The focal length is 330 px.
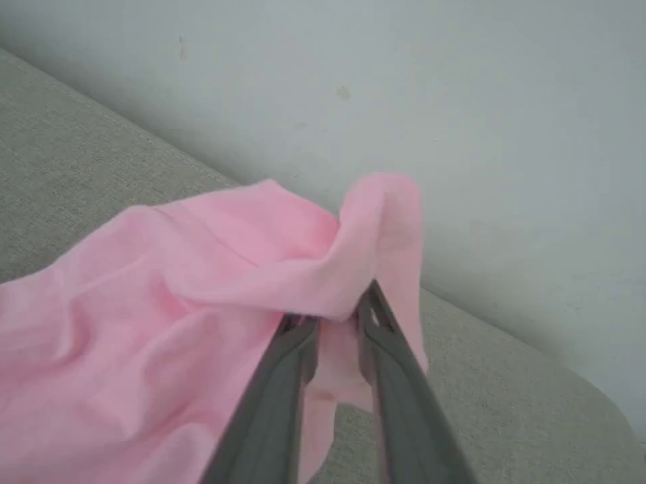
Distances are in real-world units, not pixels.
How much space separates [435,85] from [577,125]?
8.6cm

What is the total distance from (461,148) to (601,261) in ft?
0.521

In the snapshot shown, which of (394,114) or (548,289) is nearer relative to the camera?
(394,114)

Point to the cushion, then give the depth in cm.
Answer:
(31, 161), 20.0 cm

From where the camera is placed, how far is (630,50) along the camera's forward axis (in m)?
0.146

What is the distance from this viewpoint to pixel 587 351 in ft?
1.233

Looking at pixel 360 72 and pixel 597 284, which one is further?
pixel 597 284

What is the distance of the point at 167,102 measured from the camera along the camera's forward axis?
11.62 inches

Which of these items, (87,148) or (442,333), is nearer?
(87,148)

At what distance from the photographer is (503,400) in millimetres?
261

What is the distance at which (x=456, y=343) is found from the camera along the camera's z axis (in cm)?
27.3

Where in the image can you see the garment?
(192, 296)

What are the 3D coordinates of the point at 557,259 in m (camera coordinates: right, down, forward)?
(0.201, 0.015, 0.275)

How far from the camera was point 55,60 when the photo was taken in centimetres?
30.2

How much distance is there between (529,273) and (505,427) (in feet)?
0.451

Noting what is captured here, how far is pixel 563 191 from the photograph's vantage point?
221 mm

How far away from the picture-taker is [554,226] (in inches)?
9.74

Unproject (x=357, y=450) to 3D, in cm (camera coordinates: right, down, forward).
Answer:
(2.0, 12.3, 19.4)

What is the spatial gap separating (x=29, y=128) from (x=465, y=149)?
285 millimetres
